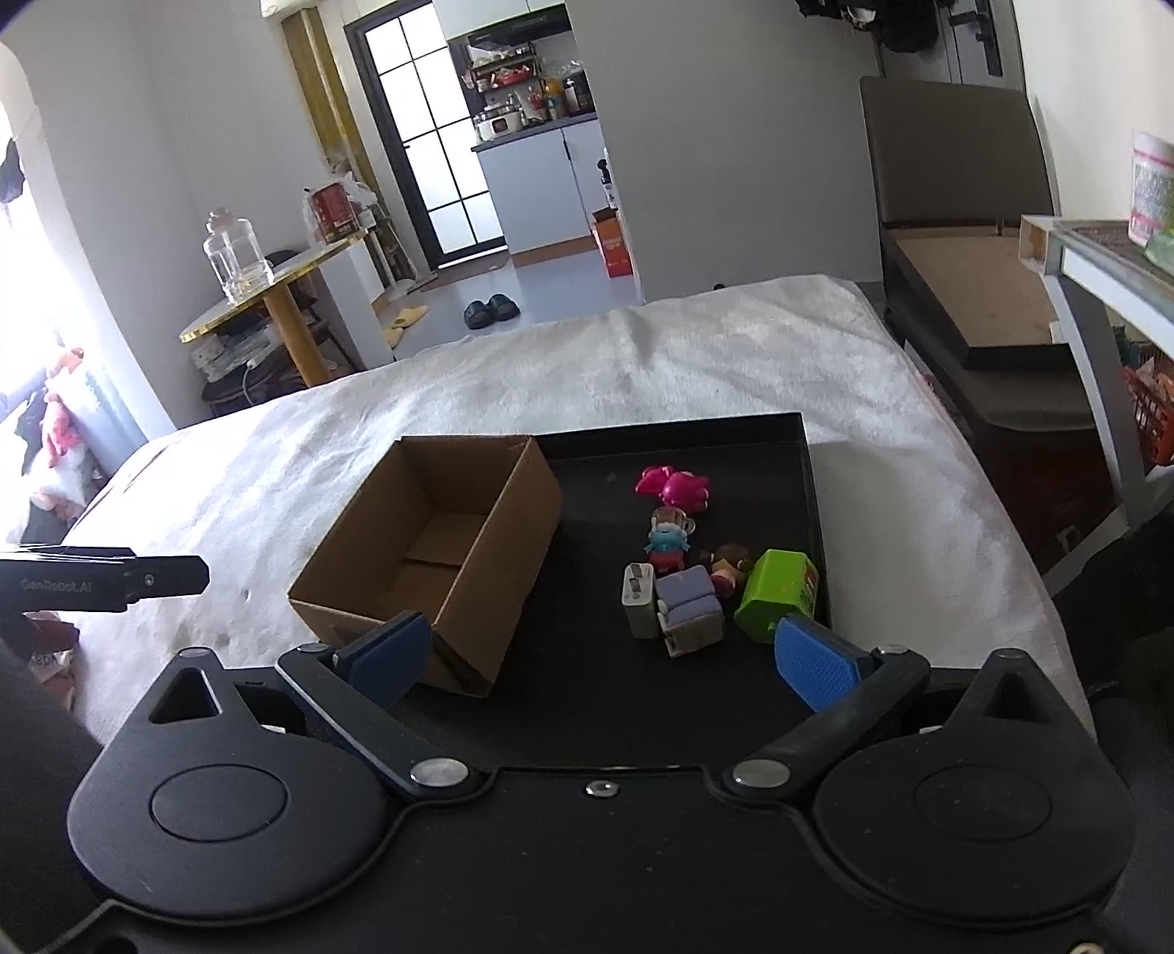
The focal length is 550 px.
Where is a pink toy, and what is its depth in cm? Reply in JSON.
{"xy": [679, 488], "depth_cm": 44.5}
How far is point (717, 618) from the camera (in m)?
0.344
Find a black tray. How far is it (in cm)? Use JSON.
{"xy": [580, 693], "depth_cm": 35.8}
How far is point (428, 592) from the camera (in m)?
0.452
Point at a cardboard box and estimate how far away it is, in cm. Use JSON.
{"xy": [450, 525], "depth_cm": 50.6}
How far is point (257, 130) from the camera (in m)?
1.333
